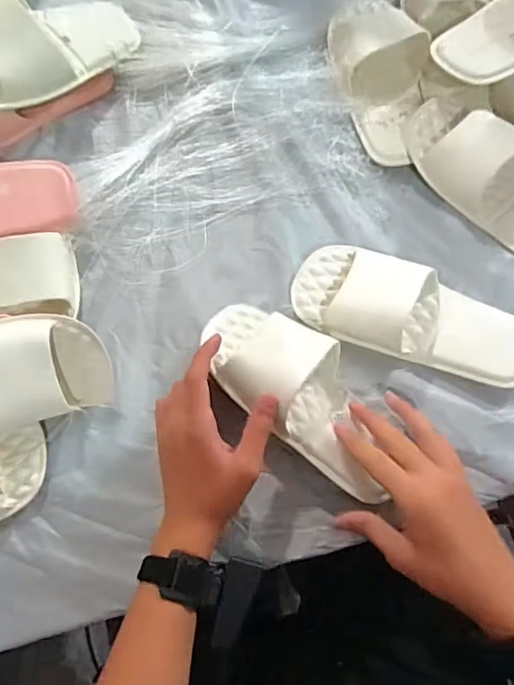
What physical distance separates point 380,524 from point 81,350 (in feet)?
0.990

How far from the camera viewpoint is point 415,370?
1.654 feet

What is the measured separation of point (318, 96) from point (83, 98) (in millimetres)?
278

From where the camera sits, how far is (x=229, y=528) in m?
0.456

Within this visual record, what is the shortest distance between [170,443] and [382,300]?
0.230 metres

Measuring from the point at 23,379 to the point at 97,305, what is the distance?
0.373ft

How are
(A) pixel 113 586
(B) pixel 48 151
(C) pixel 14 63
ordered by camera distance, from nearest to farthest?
(A) pixel 113 586 → (C) pixel 14 63 → (B) pixel 48 151

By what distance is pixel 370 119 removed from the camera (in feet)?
1.958

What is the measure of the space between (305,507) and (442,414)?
15.7 cm

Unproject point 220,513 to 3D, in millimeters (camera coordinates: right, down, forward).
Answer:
(-30, 142, 414)

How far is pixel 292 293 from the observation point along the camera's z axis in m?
0.523

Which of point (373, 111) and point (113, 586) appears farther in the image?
point (373, 111)

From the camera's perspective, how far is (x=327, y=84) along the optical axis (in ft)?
2.002

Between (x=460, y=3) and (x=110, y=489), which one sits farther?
(x=460, y=3)

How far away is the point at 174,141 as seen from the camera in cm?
59.5

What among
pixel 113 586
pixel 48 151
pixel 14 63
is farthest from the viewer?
pixel 48 151

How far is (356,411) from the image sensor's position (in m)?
0.460

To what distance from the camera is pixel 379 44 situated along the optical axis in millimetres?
596

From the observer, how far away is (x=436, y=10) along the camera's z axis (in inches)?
26.19

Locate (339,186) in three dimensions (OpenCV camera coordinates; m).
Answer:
(0.090, -0.170, 0.576)

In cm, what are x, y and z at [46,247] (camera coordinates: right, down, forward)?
(-21.6, -9.7, 52.2)

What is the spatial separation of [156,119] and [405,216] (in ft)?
1.030
